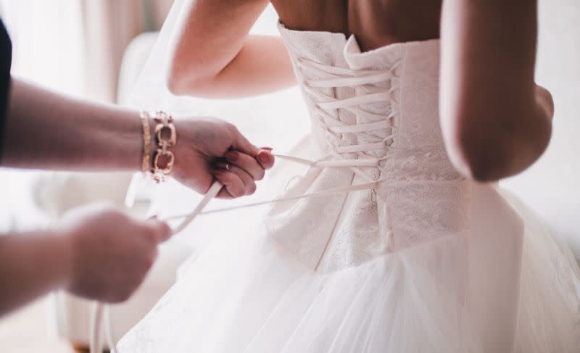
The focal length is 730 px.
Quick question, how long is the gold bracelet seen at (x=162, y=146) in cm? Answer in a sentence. Tip to tip, the gold bracelet seen at (x=162, y=146) measures about 7.1cm.
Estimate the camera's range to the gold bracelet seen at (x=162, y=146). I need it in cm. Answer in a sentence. Looking through the camera, the gold bracelet seen at (x=162, y=146) is about 75.7cm away.
